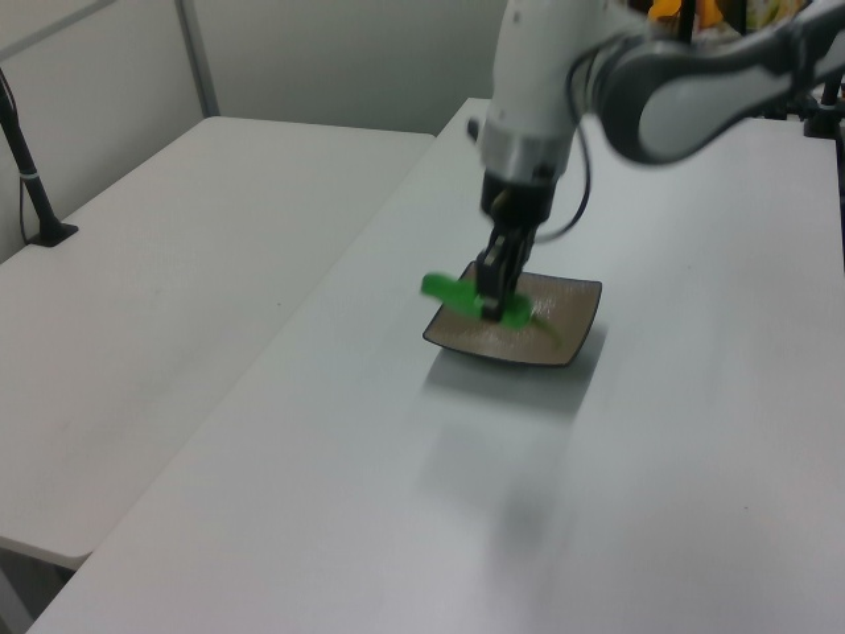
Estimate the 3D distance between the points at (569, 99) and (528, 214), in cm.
12.1
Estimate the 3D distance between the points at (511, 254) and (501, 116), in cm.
15.3
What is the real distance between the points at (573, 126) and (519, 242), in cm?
13.5
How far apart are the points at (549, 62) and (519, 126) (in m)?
0.064
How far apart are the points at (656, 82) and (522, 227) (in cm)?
21.1
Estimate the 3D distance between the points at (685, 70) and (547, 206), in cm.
20.4
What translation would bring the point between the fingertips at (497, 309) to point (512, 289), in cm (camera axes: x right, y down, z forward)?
1.8, -2.3, 0.2
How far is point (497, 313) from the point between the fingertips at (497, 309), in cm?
3.1
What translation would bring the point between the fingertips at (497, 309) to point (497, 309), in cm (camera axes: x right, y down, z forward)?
-0.3, 0.0, -3.4
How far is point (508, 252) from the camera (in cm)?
83.4
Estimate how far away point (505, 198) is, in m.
0.799
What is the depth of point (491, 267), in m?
0.811
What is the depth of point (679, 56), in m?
0.660
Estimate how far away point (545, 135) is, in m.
0.755
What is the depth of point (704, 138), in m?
0.678
